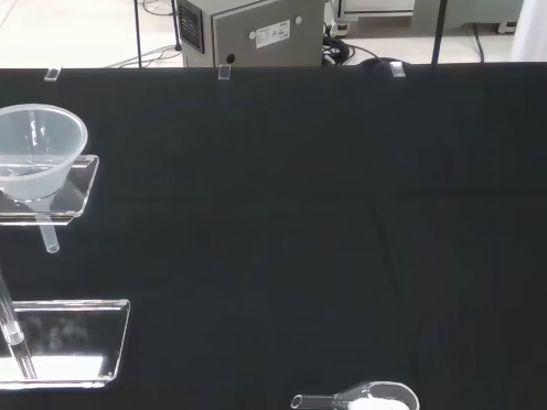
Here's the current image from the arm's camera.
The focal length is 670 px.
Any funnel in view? yes
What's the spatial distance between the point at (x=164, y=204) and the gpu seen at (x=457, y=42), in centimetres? I can't find the gpu in this picture.
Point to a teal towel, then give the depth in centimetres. I can't tell, because I don't see any teal towel.
